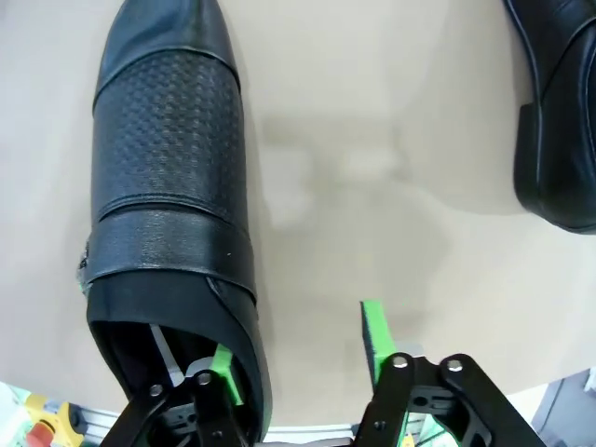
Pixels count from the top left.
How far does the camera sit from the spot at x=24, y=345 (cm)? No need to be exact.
21 cm or so.
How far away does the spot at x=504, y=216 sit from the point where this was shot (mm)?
Its depth is about 209 mm.
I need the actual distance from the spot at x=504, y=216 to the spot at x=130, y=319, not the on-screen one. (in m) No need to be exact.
Around 0.23 m, point to point.
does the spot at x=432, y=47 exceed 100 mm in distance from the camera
Yes.
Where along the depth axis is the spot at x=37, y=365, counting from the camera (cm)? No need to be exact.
I'd estimate 21 cm.
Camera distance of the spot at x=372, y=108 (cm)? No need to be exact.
The camera is 19 cm from the spot at x=372, y=108.
